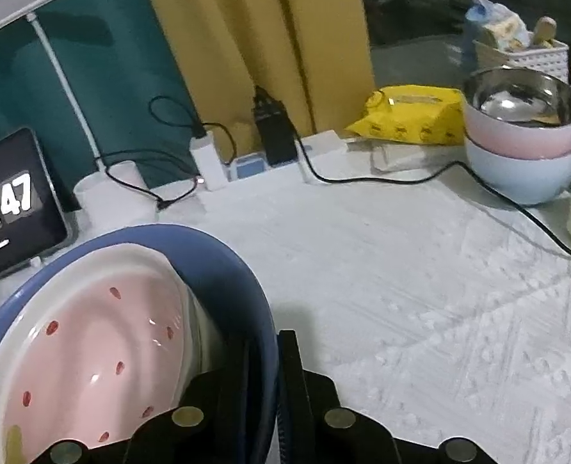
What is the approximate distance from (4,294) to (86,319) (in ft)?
1.25

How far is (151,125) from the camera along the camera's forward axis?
0.51 meters

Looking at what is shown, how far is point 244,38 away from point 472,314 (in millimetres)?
385

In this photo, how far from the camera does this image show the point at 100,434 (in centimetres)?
14.7

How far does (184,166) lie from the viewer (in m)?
0.54

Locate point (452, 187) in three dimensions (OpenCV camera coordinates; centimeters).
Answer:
(17.4, -4.6, 38.3)

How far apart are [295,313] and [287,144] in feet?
0.72

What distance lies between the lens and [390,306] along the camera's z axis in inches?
11.39

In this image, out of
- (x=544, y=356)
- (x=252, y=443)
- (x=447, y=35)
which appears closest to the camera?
(x=252, y=443)

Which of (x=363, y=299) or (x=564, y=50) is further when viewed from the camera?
(x=564, y=50)

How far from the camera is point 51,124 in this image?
17.71 inches

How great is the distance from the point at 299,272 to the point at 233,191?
15.9 cm

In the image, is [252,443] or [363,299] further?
[363,299]

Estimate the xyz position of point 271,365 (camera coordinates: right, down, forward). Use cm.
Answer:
(-0.4, 3.6, 10.2)

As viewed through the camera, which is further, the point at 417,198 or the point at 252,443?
the point at 417,198

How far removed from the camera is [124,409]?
153 mm

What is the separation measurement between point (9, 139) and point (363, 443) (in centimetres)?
56.9

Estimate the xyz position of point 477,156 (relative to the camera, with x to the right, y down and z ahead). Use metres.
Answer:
(0.171, -0.066, 0.315)

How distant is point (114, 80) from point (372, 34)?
460mm

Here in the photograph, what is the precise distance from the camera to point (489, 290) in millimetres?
272

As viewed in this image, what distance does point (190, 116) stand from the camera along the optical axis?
0.52 m

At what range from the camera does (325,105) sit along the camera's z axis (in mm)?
480

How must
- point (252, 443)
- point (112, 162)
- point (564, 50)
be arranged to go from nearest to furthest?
point (252, 443)
point (564, 50)
point (112, 162)
